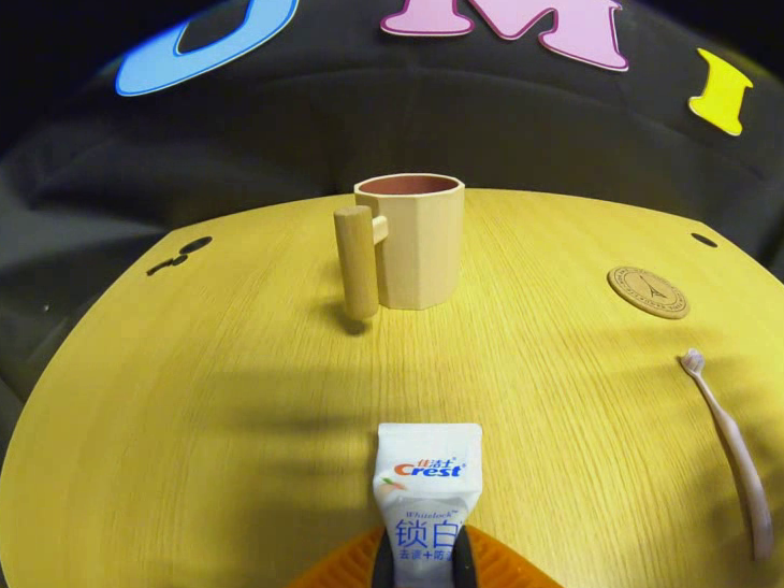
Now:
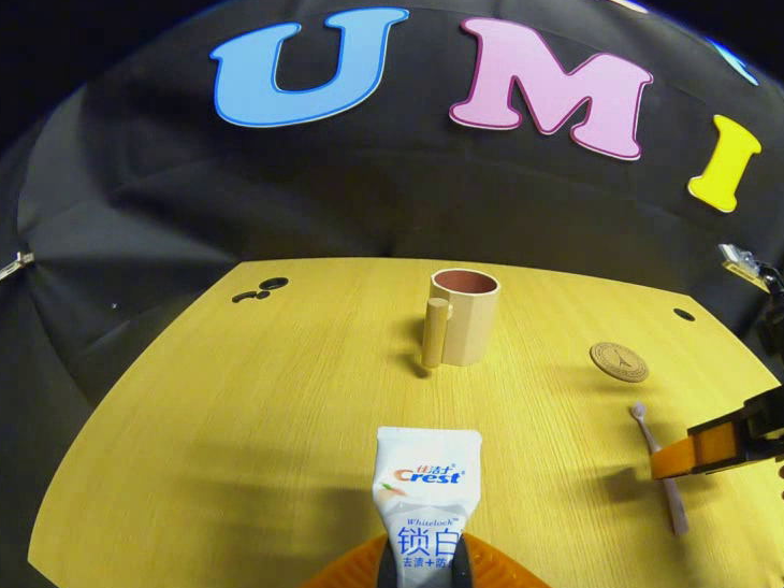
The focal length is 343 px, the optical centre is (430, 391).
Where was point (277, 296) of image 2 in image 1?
[195, 258]
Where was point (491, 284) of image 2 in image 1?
[448, 184]
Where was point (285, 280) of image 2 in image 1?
[208, 239]
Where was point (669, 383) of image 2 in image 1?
[716, 321]
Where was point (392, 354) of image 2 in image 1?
[317, 305]
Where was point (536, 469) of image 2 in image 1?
[549, 471]
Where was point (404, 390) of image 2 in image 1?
[336, 353]
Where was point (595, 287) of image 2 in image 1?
[596, 210]
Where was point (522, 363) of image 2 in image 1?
[513, 299]
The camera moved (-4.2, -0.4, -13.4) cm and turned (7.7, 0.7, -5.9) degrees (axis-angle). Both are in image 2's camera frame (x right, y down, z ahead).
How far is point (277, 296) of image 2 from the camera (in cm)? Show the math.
Same point in image 1: (195, 258)
Lens distortion: too large to triangulate
Depth ≈ 50.2 cm
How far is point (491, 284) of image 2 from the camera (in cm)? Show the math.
Same point in image 1: (448, 184)
Lens distortion: too large to triangulate
Depth ≈ 36.7 cm
